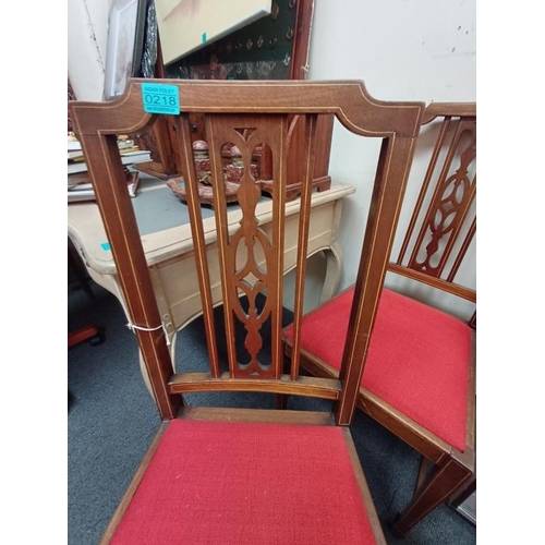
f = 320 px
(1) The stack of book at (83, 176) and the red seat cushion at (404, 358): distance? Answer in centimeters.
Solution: Approximately 97.1cm
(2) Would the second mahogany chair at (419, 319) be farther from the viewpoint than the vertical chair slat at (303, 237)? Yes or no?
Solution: Yes
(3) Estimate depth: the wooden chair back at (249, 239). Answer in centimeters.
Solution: Approximately 48.7cm
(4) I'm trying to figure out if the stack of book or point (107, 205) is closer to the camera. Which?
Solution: Point (107, 205)
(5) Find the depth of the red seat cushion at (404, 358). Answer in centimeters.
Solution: Approximately 72.3cm
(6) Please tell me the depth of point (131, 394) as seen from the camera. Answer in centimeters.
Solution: Approximately 115.7cm
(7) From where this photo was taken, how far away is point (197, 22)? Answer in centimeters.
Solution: Approximately 85.9cm
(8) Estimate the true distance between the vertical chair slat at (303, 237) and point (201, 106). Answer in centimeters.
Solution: Approximately 22.2cm
